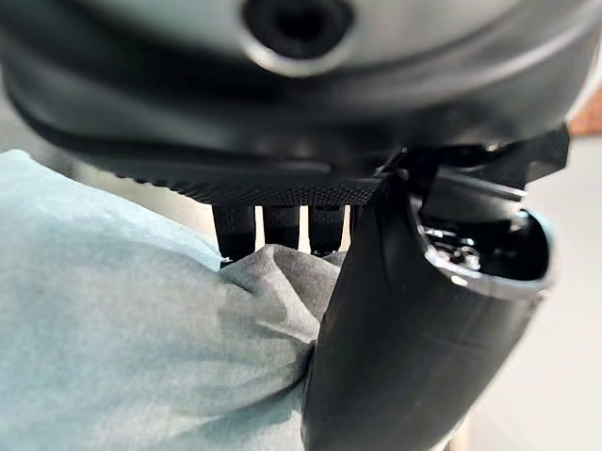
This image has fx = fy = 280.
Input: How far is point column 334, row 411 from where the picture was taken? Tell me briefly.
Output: Approximately 80 mm.
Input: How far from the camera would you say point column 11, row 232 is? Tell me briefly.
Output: Around 122 mm.
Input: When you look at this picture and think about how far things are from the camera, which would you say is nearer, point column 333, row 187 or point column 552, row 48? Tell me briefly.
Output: It looks like point column 552, row 48 is nearer.
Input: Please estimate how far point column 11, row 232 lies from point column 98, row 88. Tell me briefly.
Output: It comes to 111 mm.
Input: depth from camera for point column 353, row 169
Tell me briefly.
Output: It's about 60 mm away.
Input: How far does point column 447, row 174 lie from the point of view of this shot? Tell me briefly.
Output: Close to 59 mm.
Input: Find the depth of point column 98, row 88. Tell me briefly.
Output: Roughly 53 mm from the viewpoint.
